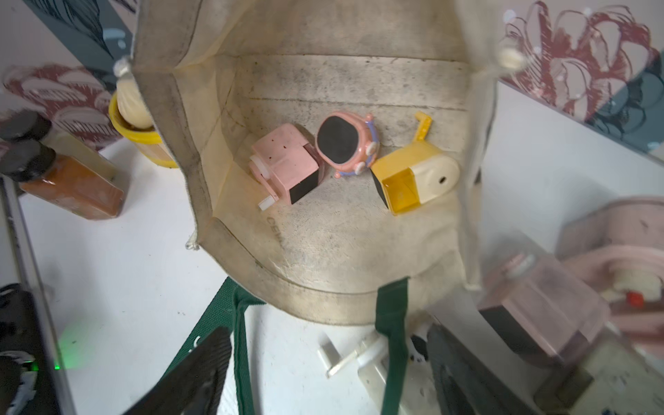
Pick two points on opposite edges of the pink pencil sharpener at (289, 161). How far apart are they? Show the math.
True size ≈ 7.8 cm
Edge pixels: (260, 182), (313, 146)
Apparent size = sqrt((313 - 260)^2 + (182 - 146)^2) = 64 px
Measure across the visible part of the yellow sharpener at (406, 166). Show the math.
True size ≈ 7.9 cm
Edge pixels: (375, 185), (438, 148)
Apparent size = sqrt((438 - 375)^2 + (185 - 148)^2) = 73 px
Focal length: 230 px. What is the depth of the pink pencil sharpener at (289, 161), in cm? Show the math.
Depth = focal length * true size / apparent size = 230 * 7.8 / 64 = 28.0 cm
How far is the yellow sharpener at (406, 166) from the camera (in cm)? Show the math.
Depth = focal length * true size / apparent size = 230 * 7.9 / 73 = 24.9 cm
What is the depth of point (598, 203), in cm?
30.2
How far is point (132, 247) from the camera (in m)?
0.304
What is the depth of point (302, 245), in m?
0.292
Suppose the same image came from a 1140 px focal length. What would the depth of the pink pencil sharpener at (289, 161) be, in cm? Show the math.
Depth = focal length * true size / apparent size = 1140 * 7.8 / 64 = 138.9 cm
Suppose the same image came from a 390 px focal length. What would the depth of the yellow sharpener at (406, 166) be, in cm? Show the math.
Depth = focal length * true size / apparent size = 390 * 7.9 / 73 = 42.2 cm
